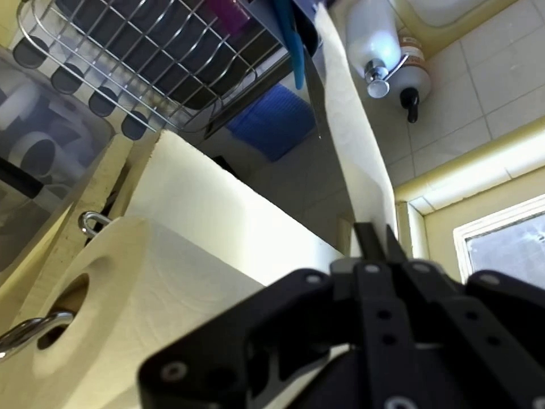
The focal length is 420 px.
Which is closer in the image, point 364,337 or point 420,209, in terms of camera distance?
point 364,337

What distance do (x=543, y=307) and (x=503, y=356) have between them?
1.31 inches

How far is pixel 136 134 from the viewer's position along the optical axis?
73.5cm

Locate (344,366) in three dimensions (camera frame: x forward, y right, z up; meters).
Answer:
(0.088, 0.015, -0.035)

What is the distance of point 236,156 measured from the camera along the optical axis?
925mm

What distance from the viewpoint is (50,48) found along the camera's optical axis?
0.667m

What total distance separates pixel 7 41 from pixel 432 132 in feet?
2.446

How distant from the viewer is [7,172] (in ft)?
2.085

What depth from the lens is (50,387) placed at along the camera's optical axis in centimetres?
17.5

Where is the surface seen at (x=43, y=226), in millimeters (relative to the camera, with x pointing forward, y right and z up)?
(575, -306, -30)

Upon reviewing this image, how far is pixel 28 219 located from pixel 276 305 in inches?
30.38

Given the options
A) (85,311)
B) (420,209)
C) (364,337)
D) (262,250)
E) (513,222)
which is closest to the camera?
(364,337)

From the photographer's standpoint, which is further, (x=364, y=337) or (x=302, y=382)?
(x=302, y=382)

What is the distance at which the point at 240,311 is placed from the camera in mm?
106

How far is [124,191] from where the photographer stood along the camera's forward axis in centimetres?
40.1

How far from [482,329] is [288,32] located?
52.0cm

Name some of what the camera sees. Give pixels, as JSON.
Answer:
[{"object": "tissue paper", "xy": [352, 125]}]

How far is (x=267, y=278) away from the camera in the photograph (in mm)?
444
